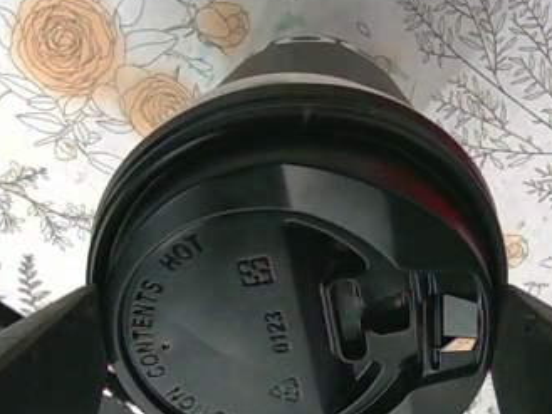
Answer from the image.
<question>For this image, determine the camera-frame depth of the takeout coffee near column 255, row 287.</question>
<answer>approx. 0.139 m</answer>
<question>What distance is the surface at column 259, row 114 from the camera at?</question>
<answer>approx. 0.132 m</answer>
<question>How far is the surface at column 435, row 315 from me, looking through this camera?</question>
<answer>approx. 0.140 m</answer>
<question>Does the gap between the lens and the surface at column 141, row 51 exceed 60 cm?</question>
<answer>no</answer>
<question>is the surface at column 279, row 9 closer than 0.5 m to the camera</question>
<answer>yes</answer>
